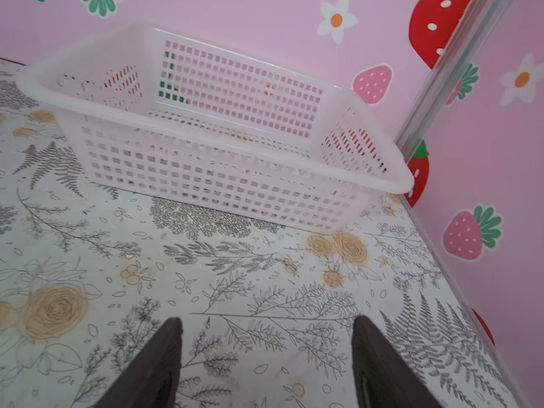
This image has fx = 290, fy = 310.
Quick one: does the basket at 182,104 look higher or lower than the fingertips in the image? In the image, the basket at 182,104 appears higher than the fingertips.
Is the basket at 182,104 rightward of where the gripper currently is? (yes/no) no
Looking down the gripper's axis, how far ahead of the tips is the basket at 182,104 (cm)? Close to 39.5 cm.
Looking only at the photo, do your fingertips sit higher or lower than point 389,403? The fingertips are higher in the photo.
